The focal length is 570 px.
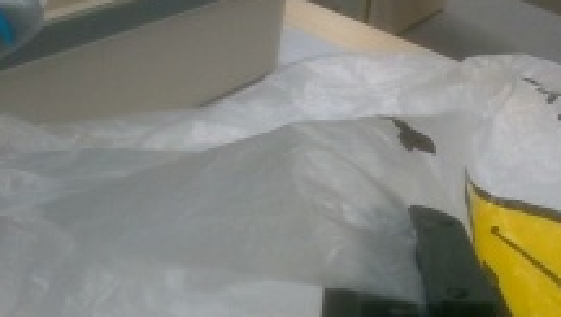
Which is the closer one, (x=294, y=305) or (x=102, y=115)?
(x=294, y=305)

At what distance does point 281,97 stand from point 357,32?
0.477 ft

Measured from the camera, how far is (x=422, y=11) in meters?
2.11

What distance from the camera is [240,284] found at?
264 millimetres

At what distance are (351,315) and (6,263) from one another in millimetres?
226

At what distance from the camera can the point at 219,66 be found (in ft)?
1.28

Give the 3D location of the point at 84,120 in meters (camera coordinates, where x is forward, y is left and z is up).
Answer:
(0.332, 0.107, 0.020)

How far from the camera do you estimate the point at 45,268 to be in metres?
0.26

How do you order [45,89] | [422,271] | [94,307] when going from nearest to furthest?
[422,271], [94,307], [45,89]

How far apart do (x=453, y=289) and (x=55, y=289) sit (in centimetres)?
22.0

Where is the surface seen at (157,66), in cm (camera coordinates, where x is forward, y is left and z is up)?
(34.9, 7.0, 5.3)

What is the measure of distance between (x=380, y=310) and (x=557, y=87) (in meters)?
0.24

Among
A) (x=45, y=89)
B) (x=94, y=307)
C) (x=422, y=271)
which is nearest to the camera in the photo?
(x=422, y=271)

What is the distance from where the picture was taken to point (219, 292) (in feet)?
0.86

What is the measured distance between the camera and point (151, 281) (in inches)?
10.32

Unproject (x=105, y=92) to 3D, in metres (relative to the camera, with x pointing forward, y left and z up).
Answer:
(0.332, 0.095, 0.035)

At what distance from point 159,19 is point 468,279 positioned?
28.0 cm

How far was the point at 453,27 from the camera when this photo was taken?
2.14 m

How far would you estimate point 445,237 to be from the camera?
0.10 metres

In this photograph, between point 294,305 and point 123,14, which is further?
point 123,14

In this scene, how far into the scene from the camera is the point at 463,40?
2060 mm

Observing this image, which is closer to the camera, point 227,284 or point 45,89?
point 227,284

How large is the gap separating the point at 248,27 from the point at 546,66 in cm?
19.2
